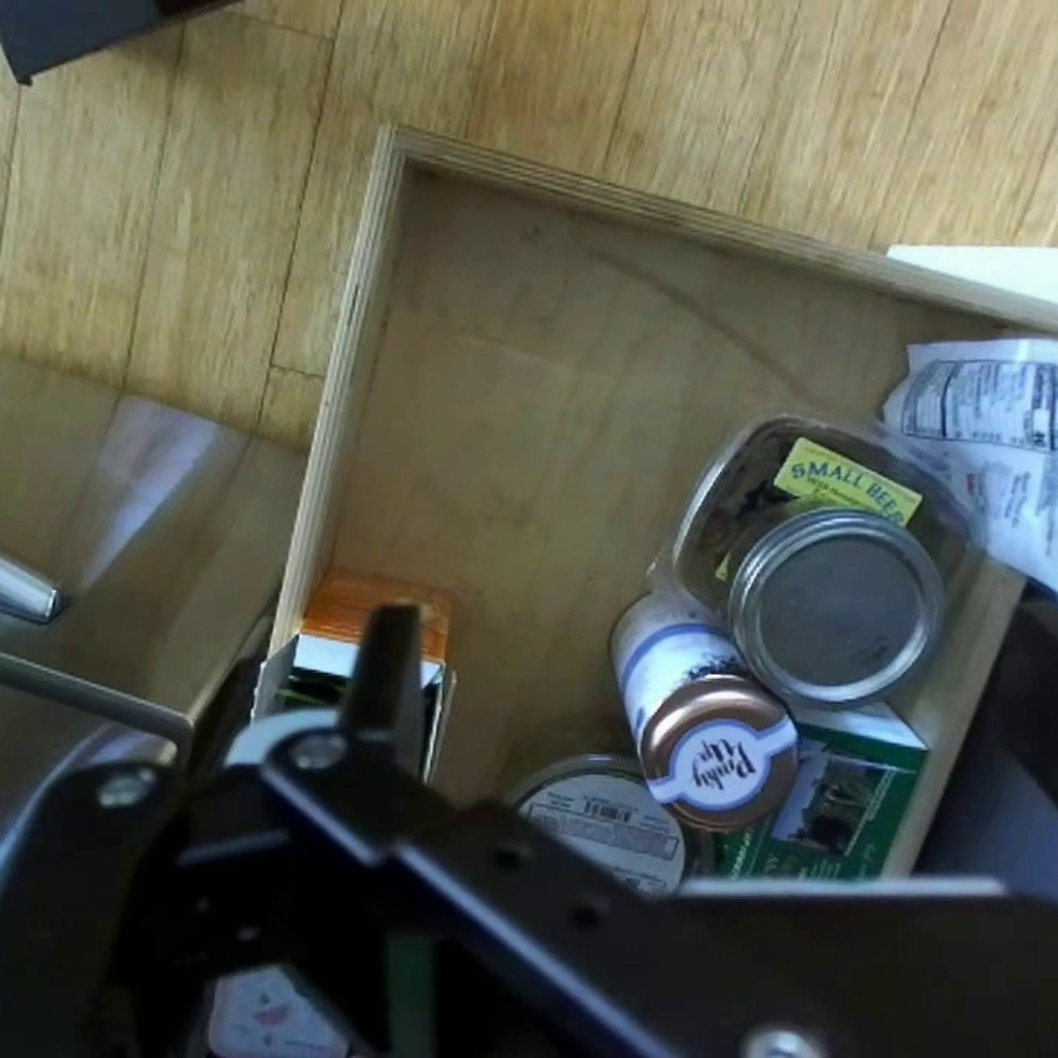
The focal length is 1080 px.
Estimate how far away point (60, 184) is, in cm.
103.4
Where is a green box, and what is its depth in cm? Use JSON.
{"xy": [826, 839], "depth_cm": 52.5}
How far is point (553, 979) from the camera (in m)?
0.08
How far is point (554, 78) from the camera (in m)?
1.01
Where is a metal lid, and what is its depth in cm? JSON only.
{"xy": [832, 607], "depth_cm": 45.4}
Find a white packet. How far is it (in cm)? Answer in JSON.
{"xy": [997, 398], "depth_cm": 47.3}
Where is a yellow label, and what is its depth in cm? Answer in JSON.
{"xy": [826, 479], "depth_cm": 50.0}
